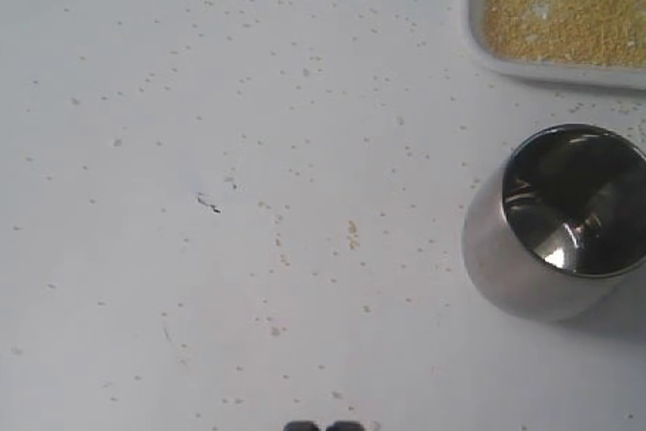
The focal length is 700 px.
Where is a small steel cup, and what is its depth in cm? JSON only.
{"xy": [568, 218], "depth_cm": 33.6}
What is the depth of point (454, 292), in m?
0.340
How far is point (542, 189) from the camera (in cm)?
32.4
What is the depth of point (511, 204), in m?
0.336
